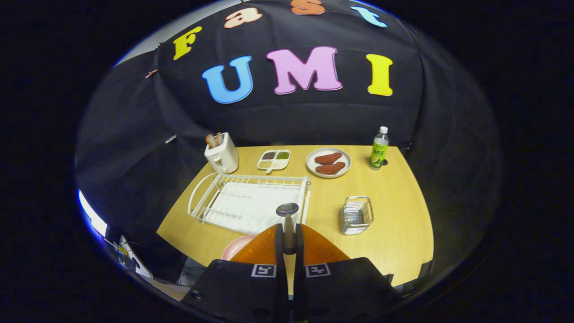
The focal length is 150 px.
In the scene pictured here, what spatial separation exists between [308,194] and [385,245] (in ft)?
1.09

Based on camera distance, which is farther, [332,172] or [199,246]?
[332,172]

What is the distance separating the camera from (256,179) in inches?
24.45

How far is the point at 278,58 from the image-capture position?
1.757ft

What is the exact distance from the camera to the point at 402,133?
2.439 ft

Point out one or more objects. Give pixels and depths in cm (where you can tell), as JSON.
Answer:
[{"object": "spoon", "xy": [287, 220]}, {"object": "basket", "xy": [356, 215], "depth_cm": 39.4}, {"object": "bottle", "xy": [379, 148], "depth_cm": 49.5}, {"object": "rack", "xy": [249, 202], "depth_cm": 51.9}, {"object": "pink plate", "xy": [237, 246]}, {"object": "toaster", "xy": [222, 154], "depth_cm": 60.7}]

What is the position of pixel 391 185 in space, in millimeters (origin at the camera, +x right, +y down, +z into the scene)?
(396, 79, 477)

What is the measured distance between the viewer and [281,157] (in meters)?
0.73

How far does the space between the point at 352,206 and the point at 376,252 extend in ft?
0.60

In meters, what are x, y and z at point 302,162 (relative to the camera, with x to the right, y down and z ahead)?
(0.052, -0.028, 0.687)

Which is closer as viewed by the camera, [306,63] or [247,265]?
[247,265]

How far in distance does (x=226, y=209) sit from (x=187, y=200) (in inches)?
10.64

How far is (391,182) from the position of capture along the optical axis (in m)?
0.48

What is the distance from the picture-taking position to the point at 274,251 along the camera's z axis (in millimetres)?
87

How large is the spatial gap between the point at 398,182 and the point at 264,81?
0.84 m

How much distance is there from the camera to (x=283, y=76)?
611 mm

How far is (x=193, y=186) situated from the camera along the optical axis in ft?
2.13

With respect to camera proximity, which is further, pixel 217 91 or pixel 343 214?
pixel 217 91
